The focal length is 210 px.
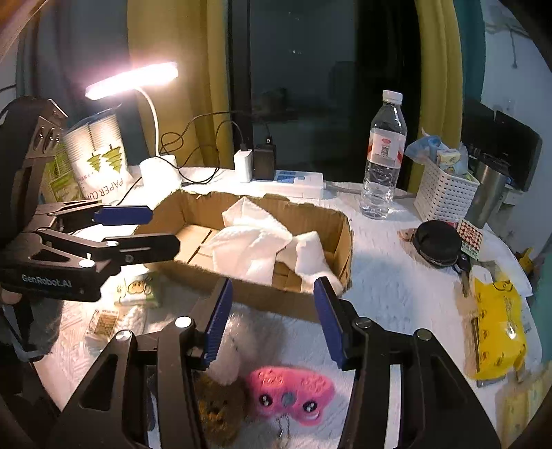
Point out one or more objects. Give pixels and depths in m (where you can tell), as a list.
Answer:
- open cardboard box (276, 297): 0.185 m
- power strip (293, 181): 0.415 m
- water bottle (383, 165)
- pink controller-shaped soft toy (290, 390): 0.132 m
- yellow bag (496, 328)
- black pouch (437, 241): 0.245 m

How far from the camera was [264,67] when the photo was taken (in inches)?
24.45

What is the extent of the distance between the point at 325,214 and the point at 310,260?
0.077 m

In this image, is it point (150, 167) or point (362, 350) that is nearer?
point (362, 350)

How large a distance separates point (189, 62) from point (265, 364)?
0.681 m

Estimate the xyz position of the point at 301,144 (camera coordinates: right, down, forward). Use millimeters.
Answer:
(115, -334, 826)

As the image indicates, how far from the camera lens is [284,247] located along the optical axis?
0.823 ft

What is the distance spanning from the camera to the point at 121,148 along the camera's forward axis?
0.377m

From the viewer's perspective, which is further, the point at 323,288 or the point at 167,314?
the point at 167,314

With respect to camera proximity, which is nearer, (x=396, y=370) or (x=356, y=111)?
(x=396, y=370)

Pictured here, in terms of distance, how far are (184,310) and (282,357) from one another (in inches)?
4.96

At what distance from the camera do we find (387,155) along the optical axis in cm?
28.0

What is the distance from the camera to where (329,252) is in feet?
0.951

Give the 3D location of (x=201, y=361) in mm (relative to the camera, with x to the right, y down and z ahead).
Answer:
(-25, 48, 62)

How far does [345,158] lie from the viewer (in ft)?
2.822

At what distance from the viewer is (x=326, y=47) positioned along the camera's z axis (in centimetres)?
58.3

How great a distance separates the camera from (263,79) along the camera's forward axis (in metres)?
0.652

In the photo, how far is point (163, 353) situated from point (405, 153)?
1.721 ft
